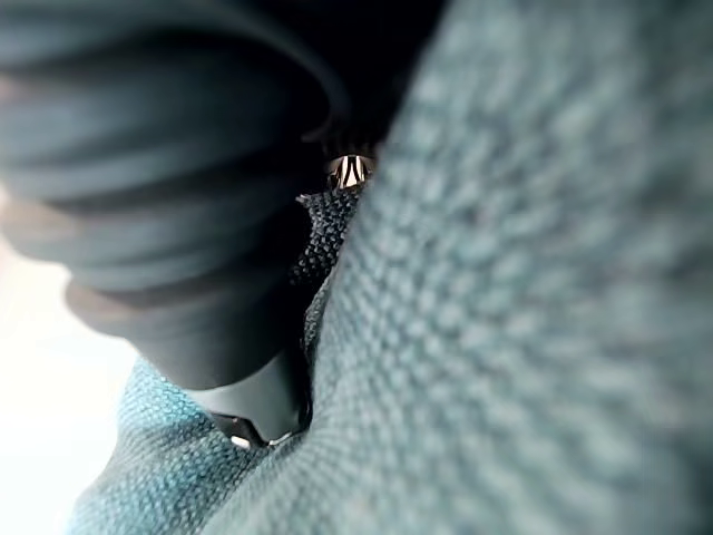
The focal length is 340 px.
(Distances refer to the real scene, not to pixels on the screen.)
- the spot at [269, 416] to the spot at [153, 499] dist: 35 mm
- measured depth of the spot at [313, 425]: 71 mm
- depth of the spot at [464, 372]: 41 mm
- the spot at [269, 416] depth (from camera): 72 mm
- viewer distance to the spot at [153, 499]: 77 mm
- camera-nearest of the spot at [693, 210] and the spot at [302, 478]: the spot at [693, 210]
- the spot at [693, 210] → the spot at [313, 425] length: 67 mm
